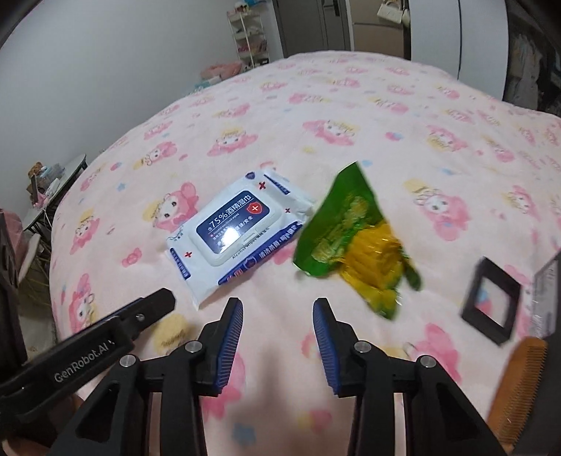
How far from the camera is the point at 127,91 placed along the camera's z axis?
1.30 meters

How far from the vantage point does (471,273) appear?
17.2 cm

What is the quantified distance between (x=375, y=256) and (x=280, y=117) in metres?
0.34

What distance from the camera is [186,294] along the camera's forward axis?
8.05 inches

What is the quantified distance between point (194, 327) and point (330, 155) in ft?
0.91

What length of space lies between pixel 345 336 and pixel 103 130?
2088 mm

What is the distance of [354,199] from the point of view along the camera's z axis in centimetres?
20.8

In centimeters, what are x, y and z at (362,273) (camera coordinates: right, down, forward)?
(7.3, 3.9, 18.8)

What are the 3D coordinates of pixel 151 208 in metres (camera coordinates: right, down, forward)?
(-0.187, -0.031, 0.291)

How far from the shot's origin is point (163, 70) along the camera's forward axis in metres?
1.43

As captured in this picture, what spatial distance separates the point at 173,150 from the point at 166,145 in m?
0.05

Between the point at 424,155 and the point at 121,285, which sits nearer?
the point at 121,285

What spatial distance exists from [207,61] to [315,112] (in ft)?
6.60

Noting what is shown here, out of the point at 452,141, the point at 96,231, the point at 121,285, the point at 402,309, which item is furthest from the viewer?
the point at 452,141

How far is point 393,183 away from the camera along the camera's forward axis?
265 millimetres

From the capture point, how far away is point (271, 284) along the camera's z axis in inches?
8.01

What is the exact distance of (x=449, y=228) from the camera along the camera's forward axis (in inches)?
8.22

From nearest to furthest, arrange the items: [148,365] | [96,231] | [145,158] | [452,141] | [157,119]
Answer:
[148,365]
[96,231]
[452,141]
[145,158]
[157,119]

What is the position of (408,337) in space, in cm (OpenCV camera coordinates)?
(10.9, 9.0, 15.3)

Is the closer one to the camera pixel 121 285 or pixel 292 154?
pixel 121 285

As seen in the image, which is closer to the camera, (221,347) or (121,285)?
(221,347)

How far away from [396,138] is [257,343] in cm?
37.5

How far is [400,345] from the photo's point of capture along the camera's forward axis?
0.15 meters
